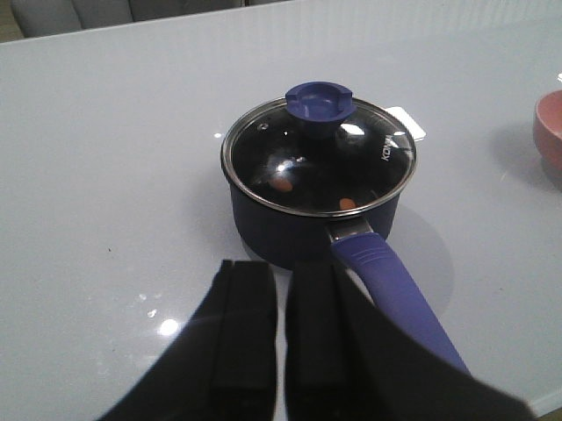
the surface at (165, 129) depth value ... 568 mm
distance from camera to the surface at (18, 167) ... 516 mm
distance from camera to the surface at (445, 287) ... 386 mm
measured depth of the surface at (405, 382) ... 70 mm
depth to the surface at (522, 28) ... 768 mm
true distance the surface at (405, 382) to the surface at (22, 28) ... 1061 mm
